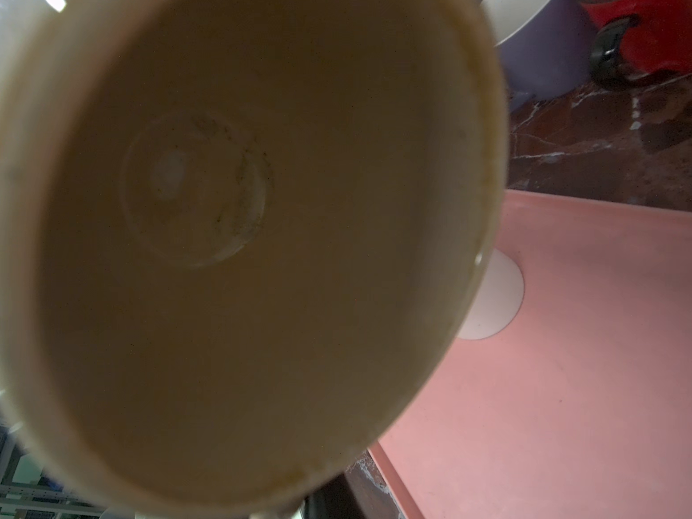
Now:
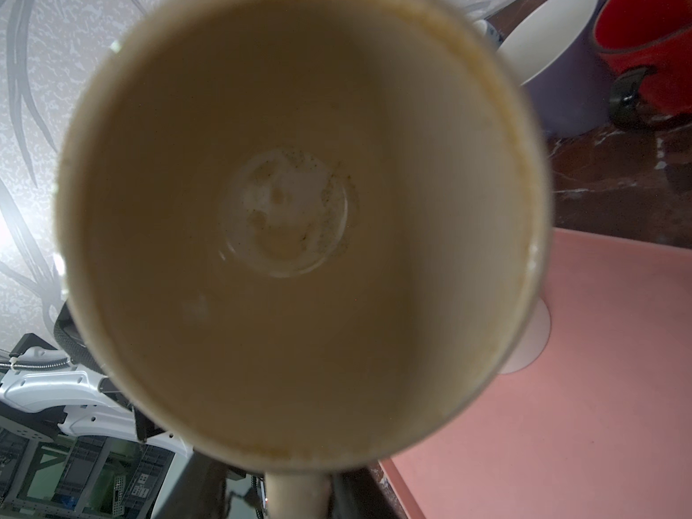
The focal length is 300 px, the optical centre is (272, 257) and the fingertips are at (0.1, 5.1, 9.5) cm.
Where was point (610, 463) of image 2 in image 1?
[576, 420]
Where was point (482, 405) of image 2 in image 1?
[454, 373]
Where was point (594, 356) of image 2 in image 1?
[563, 318]
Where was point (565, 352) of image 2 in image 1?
[538, 316]
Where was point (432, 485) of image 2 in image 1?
[410, 451]
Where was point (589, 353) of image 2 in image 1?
[559, 316]
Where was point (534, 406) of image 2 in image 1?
[506, 370]
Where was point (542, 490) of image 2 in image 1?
[513, 449]
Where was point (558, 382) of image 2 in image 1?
[528, 345]
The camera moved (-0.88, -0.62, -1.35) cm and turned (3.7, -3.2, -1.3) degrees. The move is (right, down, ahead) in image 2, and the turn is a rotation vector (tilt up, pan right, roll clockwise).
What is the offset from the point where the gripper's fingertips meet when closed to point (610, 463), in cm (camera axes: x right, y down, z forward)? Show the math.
Match in image 1: (576, 420)
Lens distortion: small, but non-square pixels can throw off triangulation
Depth by eye ≈ 18.4 cm
Right of the camera ≈ 20.8 cm
Down from the camera ≈ 11.8 cm
Offset = (right, down, depth) - fingertips = (20.8, 11.8, 18.4) - (0.1, 5.1, 9.5) = (20.7, 6.7, 8.9) cm
Between the fingers? no
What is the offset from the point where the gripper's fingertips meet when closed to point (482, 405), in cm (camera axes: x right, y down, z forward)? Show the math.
Match in image 1: (454, 373)
Lens distortion: small
Without the rotation = (454, 373) rotated by (-3.7, 3.2, 1.3) degrees = (480, 405)
Disparity in x = 480 - 482 = -2 px, too small to triangulate
Depth by eye ≈ 26.1 cm
Right of the camera ≈ 18.4 cm
Down from the camera ≈ 12.1 cm
Offset = (right, down, depth) - fingertips = (18.4, 12.1, 26.1) - (0.1, 5.1, 9.5) = (18.3, 7.0, 16.6) cm
Between the fingers? no
